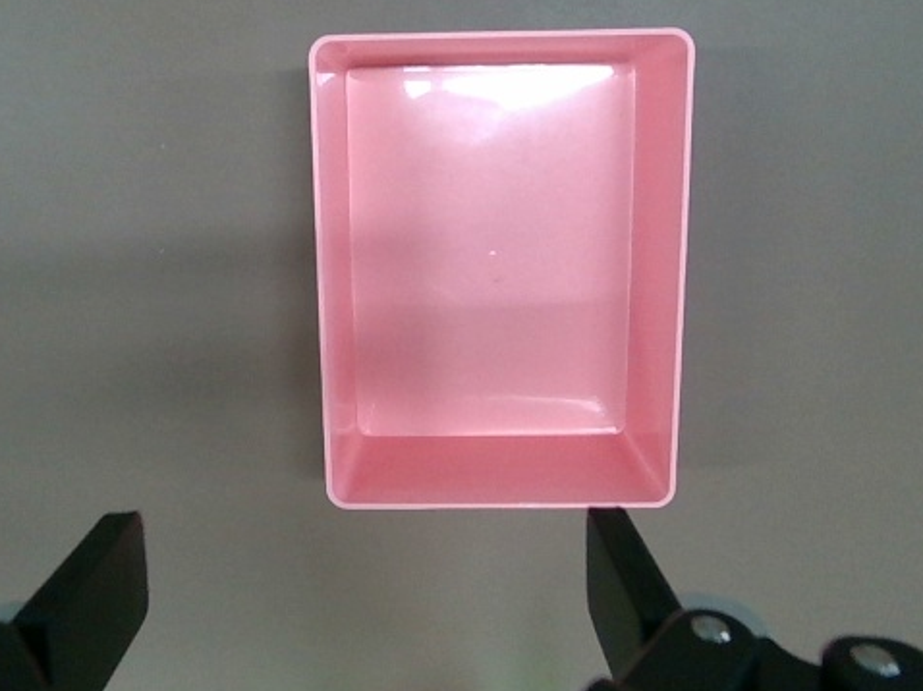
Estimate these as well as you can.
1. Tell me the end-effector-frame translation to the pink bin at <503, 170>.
8.1 cm to the right; 7.2 cm up; 41.8 cm forward
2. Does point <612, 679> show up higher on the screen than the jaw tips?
No
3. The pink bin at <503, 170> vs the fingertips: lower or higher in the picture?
Higher
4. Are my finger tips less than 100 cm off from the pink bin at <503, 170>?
Yes
